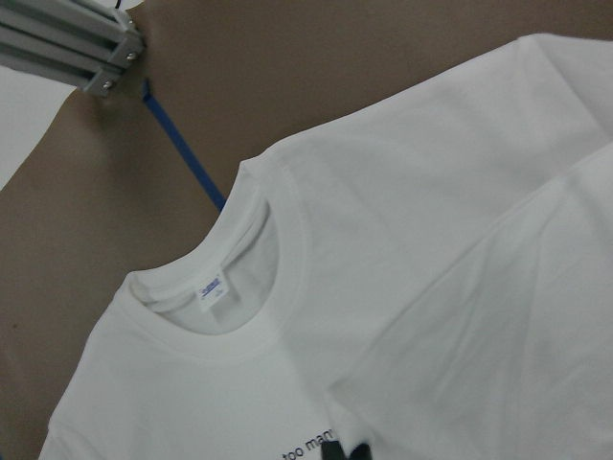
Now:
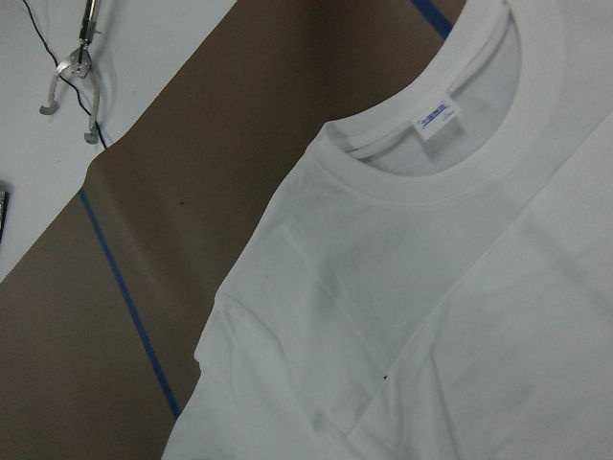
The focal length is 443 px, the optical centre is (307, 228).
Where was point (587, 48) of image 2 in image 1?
[327, 243]
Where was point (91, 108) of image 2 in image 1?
out of view
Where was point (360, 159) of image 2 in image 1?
[159, 313]
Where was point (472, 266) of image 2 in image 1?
[252, 419]
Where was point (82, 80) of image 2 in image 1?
out of view
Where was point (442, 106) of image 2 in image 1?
[217, 281]
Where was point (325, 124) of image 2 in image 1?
[128, 274]
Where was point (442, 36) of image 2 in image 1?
[218, 210]
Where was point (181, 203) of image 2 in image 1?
[13, 328]
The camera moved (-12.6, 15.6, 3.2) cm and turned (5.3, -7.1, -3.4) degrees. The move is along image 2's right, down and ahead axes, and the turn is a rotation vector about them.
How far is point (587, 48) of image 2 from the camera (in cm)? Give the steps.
Same point in image 1: (327, 243)
Lens distortion: small
Corrected for the turn = (327, 243) rotated by (-5.3, 7.1, 3.4) degrees = (381, 288)
Disparity in y = 288 - 48 = 240 px
Pixels from centre = 288 - 228 = 60 px
Depth = (focal length × move down - pixels from centre × move ahead) / disparity = (443 × 15.6 - 60 × 3.2) / 240 = (6910.8 - 192) / 240 = 6718.8 / 240 = 28.0 cm
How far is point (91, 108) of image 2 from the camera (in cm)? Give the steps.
Same point in image 1: out of view, so can't triangulate
Depth by eye ≈ 68.9 cm
